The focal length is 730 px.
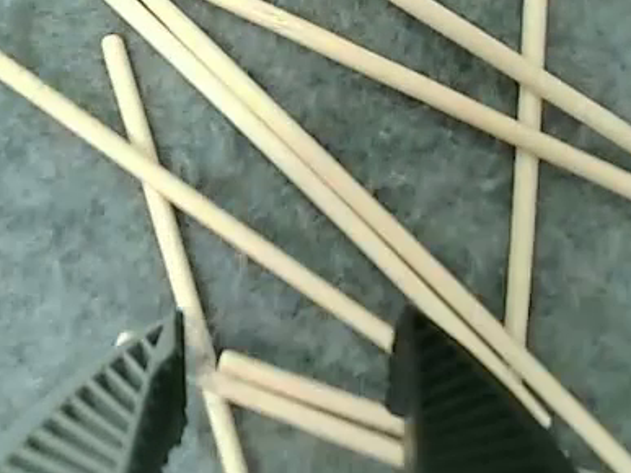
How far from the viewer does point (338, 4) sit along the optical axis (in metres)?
0.189

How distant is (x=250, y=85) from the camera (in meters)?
0.185

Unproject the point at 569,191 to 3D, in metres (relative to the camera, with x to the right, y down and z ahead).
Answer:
(0.068, -0.012, 0.206)

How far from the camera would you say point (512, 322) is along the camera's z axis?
20.6 centimetres

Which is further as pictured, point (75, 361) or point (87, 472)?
point (75, 361)

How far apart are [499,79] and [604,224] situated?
1.94 inches

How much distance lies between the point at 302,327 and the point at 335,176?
41 millimetres

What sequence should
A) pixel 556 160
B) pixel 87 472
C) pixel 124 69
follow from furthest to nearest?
1. pixel 556 160
2. pixel 124 69
3. pixel 87 472

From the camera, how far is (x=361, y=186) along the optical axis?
7.56 inches

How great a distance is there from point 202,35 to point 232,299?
0.225 ft

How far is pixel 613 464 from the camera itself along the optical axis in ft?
0.711

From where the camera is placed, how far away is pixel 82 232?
186 mm

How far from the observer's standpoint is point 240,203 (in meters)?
0.191

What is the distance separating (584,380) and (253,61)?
0.127 meters

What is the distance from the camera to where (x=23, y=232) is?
18.3 centimetres

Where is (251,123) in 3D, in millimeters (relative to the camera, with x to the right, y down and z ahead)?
(-16, -29, 185)

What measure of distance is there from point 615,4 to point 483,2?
0.118ft

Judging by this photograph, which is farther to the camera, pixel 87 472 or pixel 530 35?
pixel 530 35

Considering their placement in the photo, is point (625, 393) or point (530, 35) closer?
point (530, 35)

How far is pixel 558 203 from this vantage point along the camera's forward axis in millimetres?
206

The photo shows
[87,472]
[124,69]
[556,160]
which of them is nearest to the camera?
[87,472]

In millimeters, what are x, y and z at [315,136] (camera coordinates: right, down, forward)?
(0, -26, 192)
